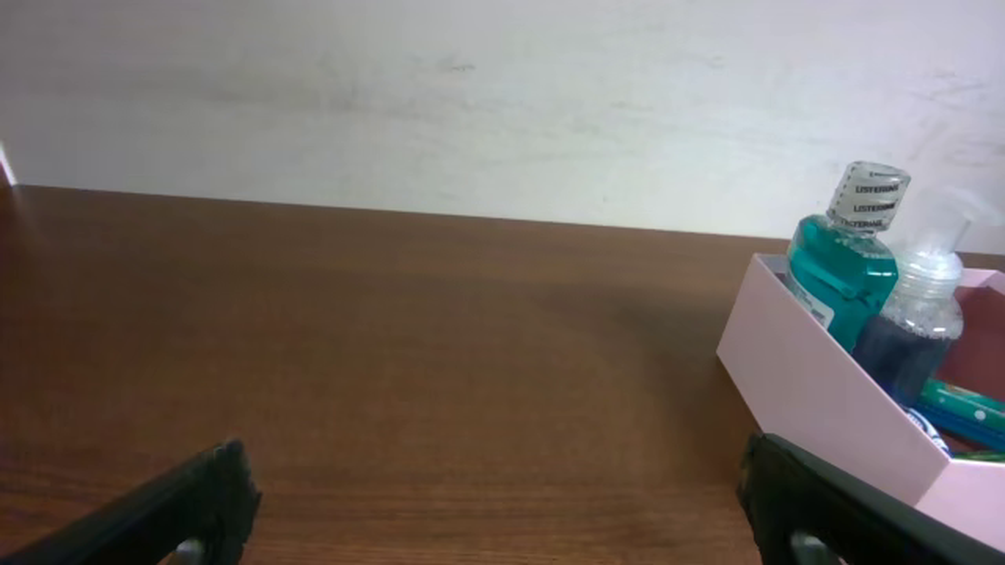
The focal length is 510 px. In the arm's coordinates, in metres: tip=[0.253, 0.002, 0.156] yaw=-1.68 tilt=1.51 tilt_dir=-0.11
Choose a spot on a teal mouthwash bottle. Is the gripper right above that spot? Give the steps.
Teal mouthwash bottle: at (842, 266)
Spot straight below the gripper: below the image
Gap right in the image ≈ 0.206 m
Gap up in the image ≈ 0.202 m
Image right, in the arm's axes = (cos(yaw), sin(yaw)) = (cos(-1.68), sin(-1.68)) = (-0.109, -0.994)
Image up, in the arm's axes = (-sin(yaw), cos(yaw)) = (0.994, -0.109)
Move = gap right · image right + gap up · image up = 0.206 · (-0.109, -0.994) + 0.202 · (0.994, -0.109) = (0.178, -0.227) m
New position = tip + move = (0.253, 0.002) + (0.178, -0.227) = (0.431, -0.225) m
Distance to move = √(0.178² + (-0.227)²) = 0.288 m
Lined up (within 0.02 m)? 0.288 ≥ 0.02, so no
